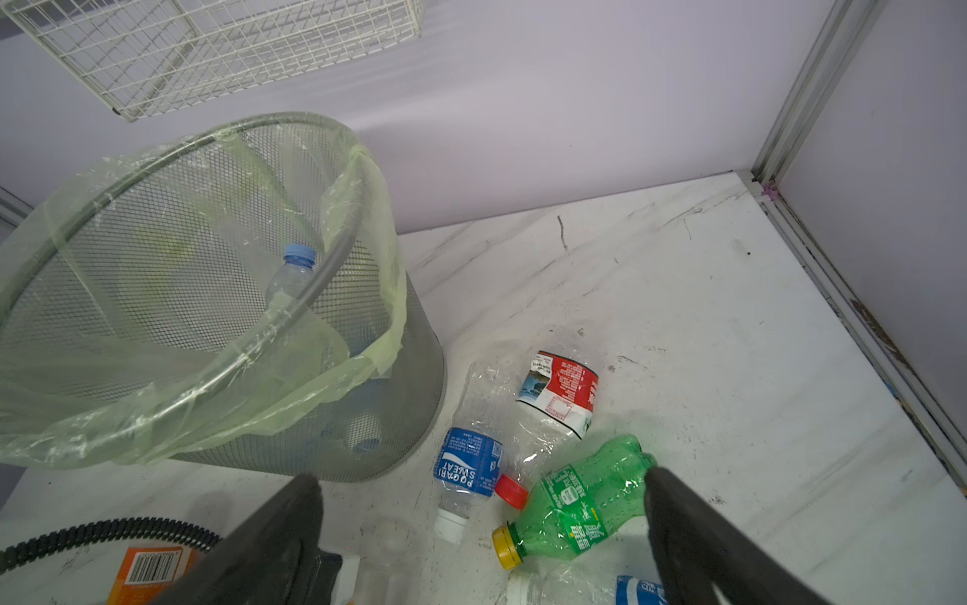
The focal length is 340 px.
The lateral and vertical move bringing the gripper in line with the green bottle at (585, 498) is 3.6 in to the right and 7.4 in down.
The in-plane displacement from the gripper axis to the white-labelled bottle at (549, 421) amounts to 2.8 in to the right and 7.0 in down.
